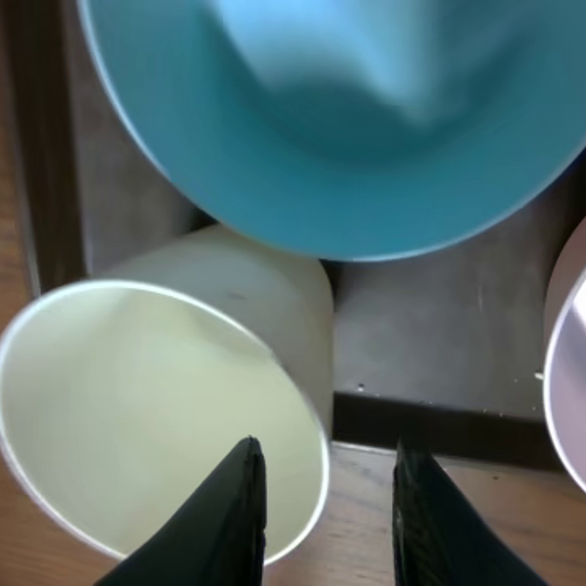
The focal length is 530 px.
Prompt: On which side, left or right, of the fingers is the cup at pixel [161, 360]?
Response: Left.

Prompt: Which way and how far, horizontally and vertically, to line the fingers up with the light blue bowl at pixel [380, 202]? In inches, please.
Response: Right by 0.6 inches; up by 1.2 inches.

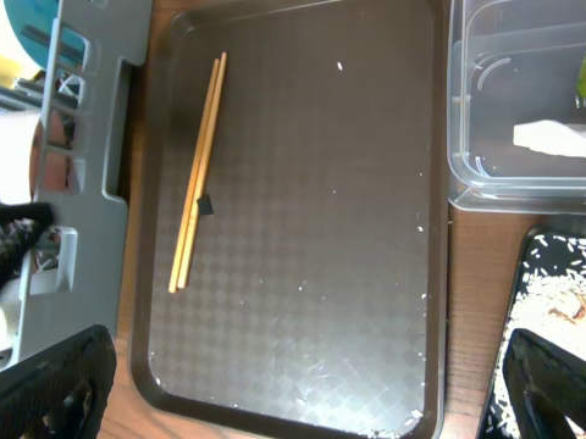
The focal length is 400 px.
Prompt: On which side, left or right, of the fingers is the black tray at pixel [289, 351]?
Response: Left.

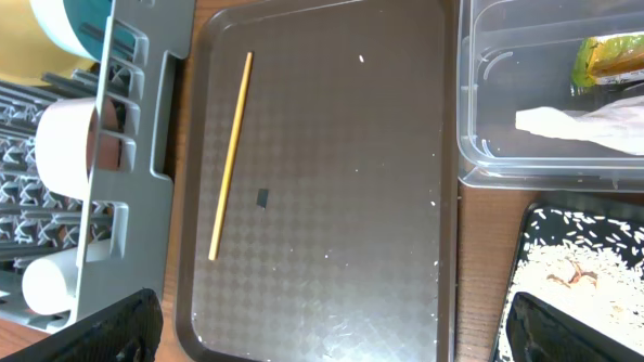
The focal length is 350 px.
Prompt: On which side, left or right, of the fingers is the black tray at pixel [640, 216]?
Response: Right.

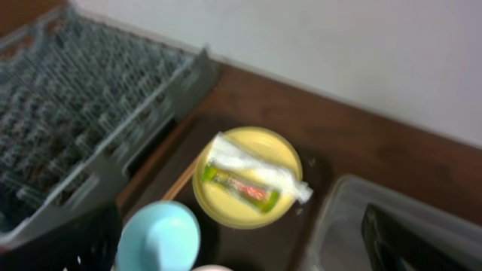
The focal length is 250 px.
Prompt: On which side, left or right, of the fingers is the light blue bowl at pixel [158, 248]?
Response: Left.

